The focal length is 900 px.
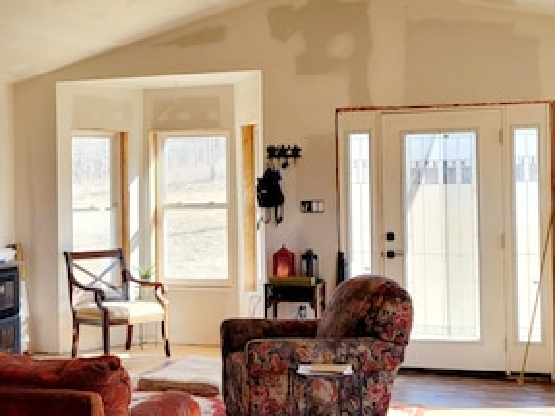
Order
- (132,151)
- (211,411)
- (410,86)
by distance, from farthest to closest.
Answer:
(132,151) → (410,86) → (211,411)

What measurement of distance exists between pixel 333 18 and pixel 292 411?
3376mm

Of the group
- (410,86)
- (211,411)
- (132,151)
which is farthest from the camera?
(132,151)

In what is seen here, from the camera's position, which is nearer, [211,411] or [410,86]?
[211,411]

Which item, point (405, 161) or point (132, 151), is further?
point (132, 151)

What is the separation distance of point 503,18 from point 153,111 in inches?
128

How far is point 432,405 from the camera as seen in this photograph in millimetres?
5870

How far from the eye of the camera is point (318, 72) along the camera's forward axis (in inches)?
276

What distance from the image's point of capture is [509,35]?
6671 millimetres

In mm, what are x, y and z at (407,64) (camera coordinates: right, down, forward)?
(964, -1072, 6846)

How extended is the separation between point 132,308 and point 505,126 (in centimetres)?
325

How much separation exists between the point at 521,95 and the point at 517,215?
0.87 m

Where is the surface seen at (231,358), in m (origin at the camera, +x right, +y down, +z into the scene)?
(-0.27, 0.88, 5.22)

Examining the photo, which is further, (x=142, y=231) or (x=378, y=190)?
(x=142, y=231)

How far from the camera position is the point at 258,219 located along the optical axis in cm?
778

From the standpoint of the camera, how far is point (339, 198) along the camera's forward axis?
702 centimetres

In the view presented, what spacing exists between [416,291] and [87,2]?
3221mm

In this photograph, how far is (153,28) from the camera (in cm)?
716

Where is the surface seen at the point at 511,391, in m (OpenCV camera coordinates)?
(1.59, 1.26, 6.29)

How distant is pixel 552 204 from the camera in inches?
261

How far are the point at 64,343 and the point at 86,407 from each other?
16.5ft

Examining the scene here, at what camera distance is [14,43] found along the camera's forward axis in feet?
21.6

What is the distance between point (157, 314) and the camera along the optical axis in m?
7.52
